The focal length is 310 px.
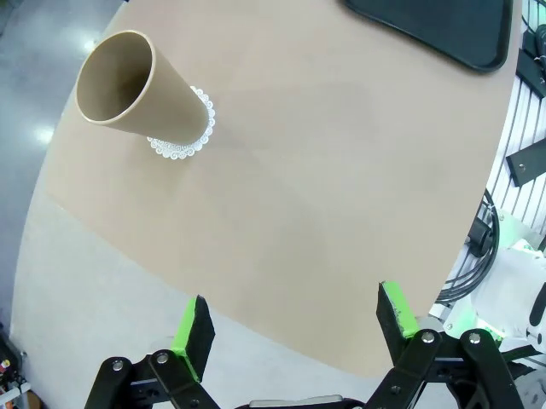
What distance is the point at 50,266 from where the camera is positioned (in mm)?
1427

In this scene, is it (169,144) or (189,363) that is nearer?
(189,363)

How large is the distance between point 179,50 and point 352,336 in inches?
17.40

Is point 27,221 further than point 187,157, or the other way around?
point 27,221

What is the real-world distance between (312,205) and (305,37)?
217 mm

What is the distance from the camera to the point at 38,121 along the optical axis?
4.819ft

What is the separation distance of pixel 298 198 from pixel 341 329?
0.17m

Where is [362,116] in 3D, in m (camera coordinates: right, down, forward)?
(0.108, -0.107, 0.346)

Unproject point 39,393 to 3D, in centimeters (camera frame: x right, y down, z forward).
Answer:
(-171.5, 138.7, 151.0)

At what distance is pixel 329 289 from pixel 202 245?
163mm

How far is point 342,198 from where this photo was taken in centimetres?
34.9

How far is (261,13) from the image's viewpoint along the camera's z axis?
36.5 centimetres

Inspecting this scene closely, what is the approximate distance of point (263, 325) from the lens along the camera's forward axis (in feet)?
1.20

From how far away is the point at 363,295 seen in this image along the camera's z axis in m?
0.34

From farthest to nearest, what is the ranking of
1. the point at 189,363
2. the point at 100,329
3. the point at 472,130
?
the point at 100,329
the point at 472,130
the point at 189,363

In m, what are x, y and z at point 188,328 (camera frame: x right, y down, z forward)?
(-0.032, 0.047, 0.111)

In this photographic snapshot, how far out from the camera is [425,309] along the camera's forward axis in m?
0.33

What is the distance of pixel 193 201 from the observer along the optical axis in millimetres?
377

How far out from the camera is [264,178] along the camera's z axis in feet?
1.19

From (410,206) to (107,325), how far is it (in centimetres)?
157.5

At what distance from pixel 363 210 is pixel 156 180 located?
0.856ft

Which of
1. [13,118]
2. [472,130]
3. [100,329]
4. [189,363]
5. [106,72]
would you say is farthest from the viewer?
[13,118]

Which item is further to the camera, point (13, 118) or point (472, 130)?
point (13, 118)
